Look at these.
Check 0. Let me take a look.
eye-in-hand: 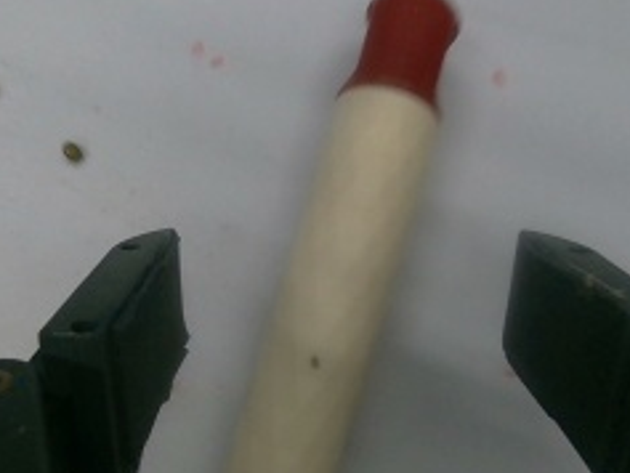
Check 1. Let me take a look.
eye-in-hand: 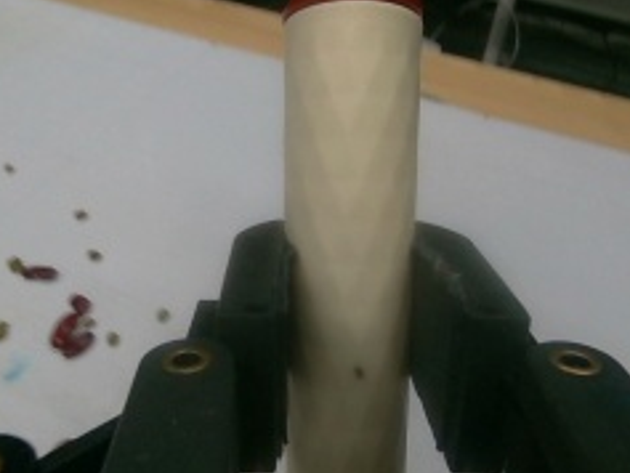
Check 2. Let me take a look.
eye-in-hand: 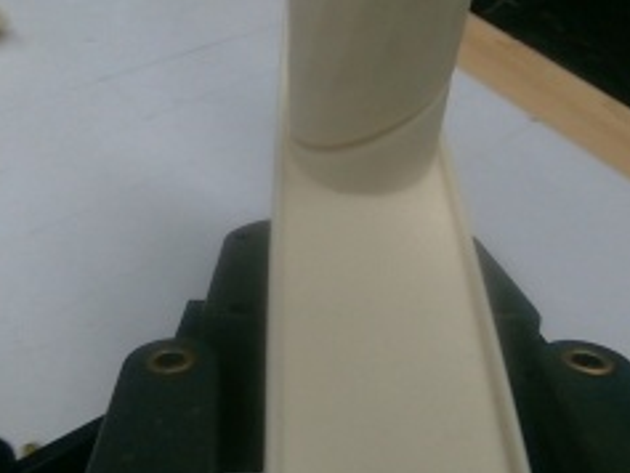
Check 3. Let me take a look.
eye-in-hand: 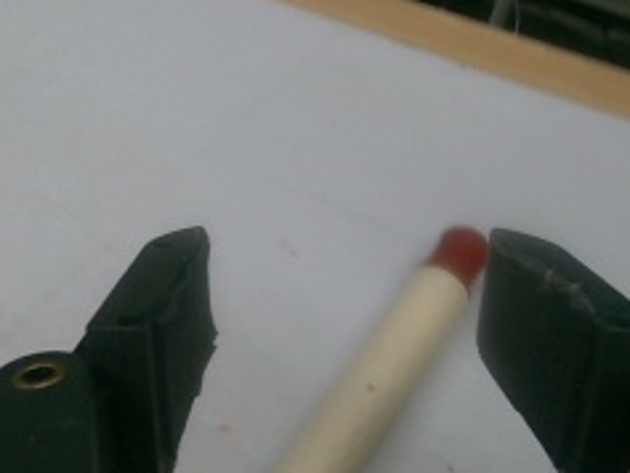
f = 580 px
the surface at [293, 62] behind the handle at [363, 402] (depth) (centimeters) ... 14.3
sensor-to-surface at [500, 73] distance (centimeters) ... 38.6
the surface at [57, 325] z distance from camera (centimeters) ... 20.5
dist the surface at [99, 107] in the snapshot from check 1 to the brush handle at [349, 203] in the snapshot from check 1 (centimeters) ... 31.7
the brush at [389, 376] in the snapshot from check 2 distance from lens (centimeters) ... 7.4
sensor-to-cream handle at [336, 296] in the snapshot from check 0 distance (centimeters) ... 11.8
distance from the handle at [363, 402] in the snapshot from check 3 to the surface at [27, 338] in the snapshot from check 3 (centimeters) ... 12.0
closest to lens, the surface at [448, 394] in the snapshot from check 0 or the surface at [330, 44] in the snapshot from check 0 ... surface at [448, 394] in the snapshot from check 0
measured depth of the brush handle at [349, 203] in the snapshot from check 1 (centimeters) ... 8.9
